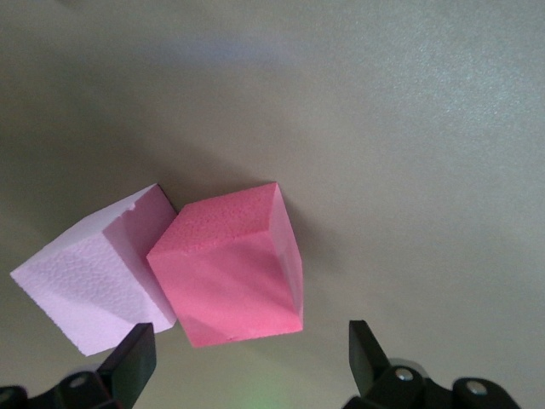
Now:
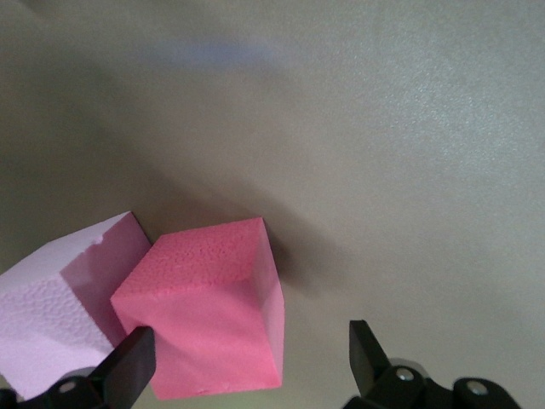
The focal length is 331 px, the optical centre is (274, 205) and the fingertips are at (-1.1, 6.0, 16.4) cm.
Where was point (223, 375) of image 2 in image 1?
[249, 322]
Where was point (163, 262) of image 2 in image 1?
[190, 225]
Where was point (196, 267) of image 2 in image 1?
[220, 226]
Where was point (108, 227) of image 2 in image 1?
[138, 196]
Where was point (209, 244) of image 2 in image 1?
[229, 207]
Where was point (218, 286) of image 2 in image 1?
[241, 239]
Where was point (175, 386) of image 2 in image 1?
[208, 334]
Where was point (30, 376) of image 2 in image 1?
[82, 327]
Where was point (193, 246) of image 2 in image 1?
[216, 210]
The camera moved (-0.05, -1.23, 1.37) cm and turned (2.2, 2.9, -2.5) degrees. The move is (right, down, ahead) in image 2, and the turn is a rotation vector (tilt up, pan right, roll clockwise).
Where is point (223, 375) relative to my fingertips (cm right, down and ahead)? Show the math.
In image 1: (249, 322)
Lens distortion: small
With the camera's turn undone = (249, 322) rotated by (-2.2, -2.9, 2.5) degrees = (226, 336)
Shift in y = 336 - 375 = -39 px
Pixels from centre = 336 - 205 = 131 px
Depth = (focal length * move down - pixels from centre * move ahead) / shift = (331 * (-1.23) - 131 * 1.37) / (-39) = (-407.13 - 179.47) / (-39) = -586.6 / (-39) = 15.0 cm
Right of the camera = (x - centre x) * depth / focal length = (223 - 274) * 15.0 / 331 = -2.3 cm
Down from the camera = (y - centre y) * depth / focal length = (375 - 205) * 15.0 / 331 = 7.7 cm
From the fingertips = (right, down, depth) - fingertips = (-2.3, 7.7, 15.0) - (-1.1, 6.0, 16.4) = (-1.2, 1.7, -1.4) cm
Is that point where the fingertips would close? maybe
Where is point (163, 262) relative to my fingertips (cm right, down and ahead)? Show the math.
In image 1: (190, 225)
Lens distortion: small
With the camera's turn undone = (190, 225) rotated by (-2.2, -2.9, 2.5) degrees = (171, 234)
Shift in y = 234 - 262 = -28 px
Pixels from centre = 234 - 205 = 29 px
Depth = (focal length * move down - pixels from centre * move ahead) / shift = (331 * (-1.23) - 29 * 1.37) / (-28) = (-407.13 - 39.73) / (-28) = -446.86 / (-28) = 16.0 cm
Right of the camera = (x - centre x) * depth / focal length = (163 - 274) * 16.0 / 331 = -5.4 cm
Down from the camera = (y - centre y) * depth / focal length = (262 - 205) * 16.0 / 331 = 2.8 cm
From the fingertips = (right, down, depth) - fingertips = (-5.4, 2.8, 16.0) - (-1.1, 6.0, 16.4) = (-4.3, -3.2, -0.4) cm
Is that point where the fingertips would close? no
